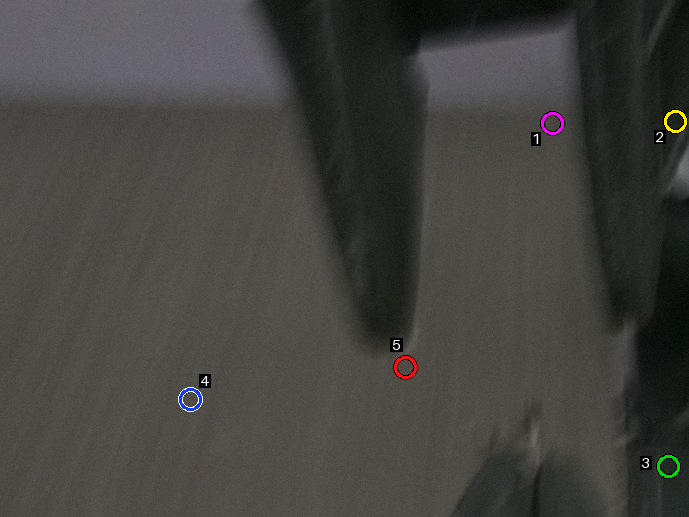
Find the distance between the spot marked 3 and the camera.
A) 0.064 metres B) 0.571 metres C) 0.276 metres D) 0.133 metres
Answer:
B
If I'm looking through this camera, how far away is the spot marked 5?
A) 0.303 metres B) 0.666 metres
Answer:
B
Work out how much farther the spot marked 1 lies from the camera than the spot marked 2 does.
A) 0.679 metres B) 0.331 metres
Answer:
A
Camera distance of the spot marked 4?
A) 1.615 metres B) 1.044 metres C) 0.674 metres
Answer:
C
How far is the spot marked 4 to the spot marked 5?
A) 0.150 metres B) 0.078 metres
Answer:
A
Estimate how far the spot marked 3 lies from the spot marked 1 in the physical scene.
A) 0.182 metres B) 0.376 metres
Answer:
B
